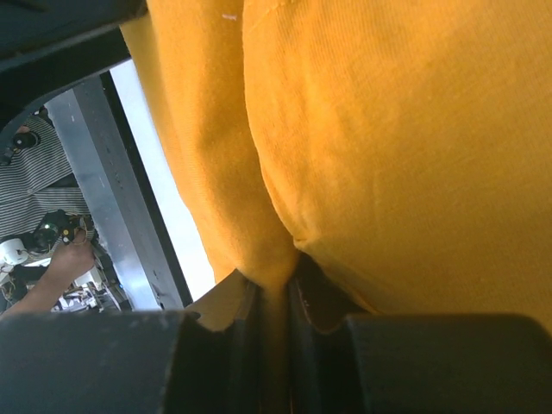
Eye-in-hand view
[request] I'd like to know which is nearer the camera: the t-shirt at (388, 129) or the surface at (181, 53).
[reply] Closer: the t-shirt at (388, 129)
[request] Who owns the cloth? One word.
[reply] Unknown
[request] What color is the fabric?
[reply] The large piece of fabric is yellow-orange.
[request] between the surface at (488, 81) and the surface at (316, 267) which is further from camera
[reply] The surface at (316, 267) is the farther one.
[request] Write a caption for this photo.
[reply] A close-up of bunched cloth at a gripper's jaws, with a person's arm visible off to the side.
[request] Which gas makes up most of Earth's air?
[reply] Nitrogen
